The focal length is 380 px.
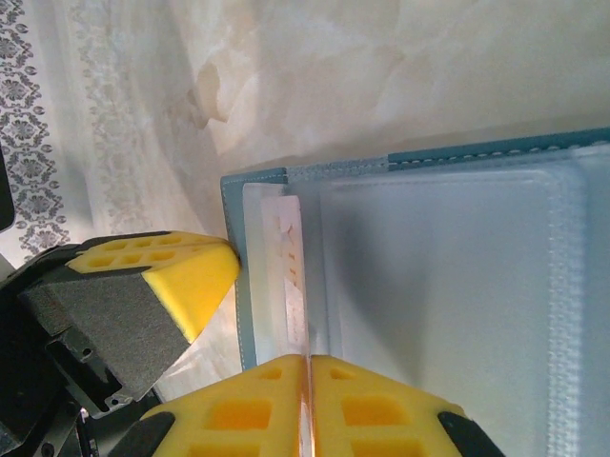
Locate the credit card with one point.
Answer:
(292, 267)

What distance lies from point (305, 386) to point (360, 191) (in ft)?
0.169

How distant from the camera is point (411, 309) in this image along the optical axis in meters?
0.094

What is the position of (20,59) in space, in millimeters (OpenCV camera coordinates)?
(-438, -267, 571)

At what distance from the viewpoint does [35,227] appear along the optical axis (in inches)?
24.31

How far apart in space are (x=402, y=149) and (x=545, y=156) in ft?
0.103

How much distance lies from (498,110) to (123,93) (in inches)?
12.01

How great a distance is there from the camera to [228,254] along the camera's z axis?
160 millimetres

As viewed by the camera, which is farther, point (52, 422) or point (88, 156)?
point (88, 156)

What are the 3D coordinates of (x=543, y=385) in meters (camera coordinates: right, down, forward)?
(0.045, 0.029, 0.071)

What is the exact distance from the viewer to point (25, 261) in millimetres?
617

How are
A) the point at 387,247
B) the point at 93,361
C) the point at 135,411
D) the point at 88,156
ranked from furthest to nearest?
the point at 88,156
the point at 135,411
the point at 93,361
the point at 387,247

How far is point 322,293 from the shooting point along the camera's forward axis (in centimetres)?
12.3

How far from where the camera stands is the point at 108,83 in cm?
33.6

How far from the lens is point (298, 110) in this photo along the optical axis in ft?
0.388

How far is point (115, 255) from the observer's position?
15.2cm

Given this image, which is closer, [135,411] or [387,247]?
[387,247]
